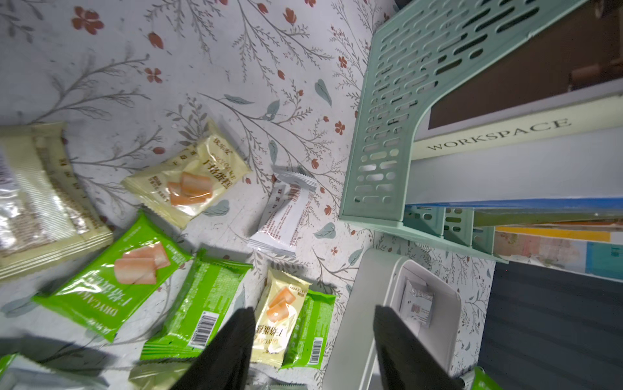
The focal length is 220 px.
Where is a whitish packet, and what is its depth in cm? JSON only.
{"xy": [275, 237], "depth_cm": 21.5}
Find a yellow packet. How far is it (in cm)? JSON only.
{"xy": [282, 299], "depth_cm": 21.7}
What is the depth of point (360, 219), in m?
0.248
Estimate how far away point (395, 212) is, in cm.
21.4
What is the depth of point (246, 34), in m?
0.216
